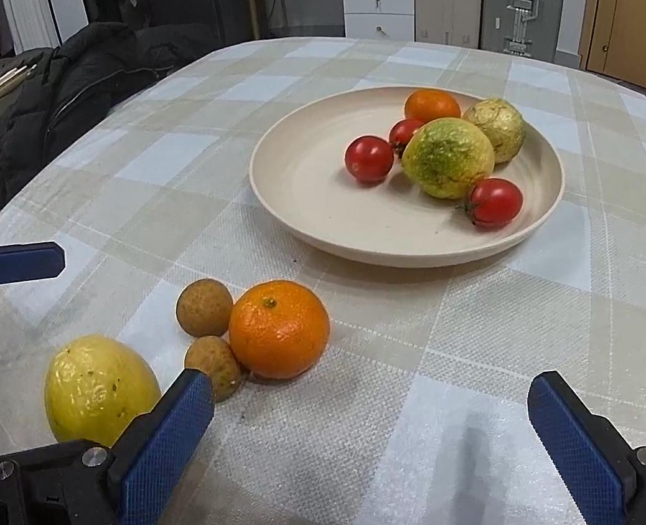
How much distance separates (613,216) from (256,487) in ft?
0.832

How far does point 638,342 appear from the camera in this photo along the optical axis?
0.135m

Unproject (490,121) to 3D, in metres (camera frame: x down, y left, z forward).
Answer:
(-0.088, -0.101, 0.207)

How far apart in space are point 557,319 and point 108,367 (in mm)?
191

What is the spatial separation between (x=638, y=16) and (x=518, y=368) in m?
3.244

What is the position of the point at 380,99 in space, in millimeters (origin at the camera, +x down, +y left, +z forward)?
(-137, -46, 299)

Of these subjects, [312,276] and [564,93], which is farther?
[564,93]

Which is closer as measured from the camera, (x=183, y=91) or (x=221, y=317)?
(x=221, y=317)

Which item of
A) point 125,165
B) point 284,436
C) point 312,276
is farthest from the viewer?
point 125,165

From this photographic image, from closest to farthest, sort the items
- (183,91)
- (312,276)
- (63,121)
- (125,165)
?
(312,276), (125,165), (183,91), (63,121)

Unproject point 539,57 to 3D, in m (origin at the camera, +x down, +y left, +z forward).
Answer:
(-1.104, -1.109, 1.570)

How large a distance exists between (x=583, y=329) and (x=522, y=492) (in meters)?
0.084

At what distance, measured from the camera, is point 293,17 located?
8.180 ft

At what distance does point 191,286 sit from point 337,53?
1.402ft

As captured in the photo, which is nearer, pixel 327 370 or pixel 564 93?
pixel 327 370

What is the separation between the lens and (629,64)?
1.927 meters

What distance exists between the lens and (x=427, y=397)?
0.141m

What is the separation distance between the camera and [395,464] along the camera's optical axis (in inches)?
4.89

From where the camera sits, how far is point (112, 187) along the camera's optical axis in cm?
29.9

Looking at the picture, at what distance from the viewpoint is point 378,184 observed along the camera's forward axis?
23.5 centimetres

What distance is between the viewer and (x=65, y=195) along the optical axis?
0.313 metres

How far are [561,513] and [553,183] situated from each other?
0.180 m

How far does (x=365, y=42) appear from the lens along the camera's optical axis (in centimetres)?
49.5
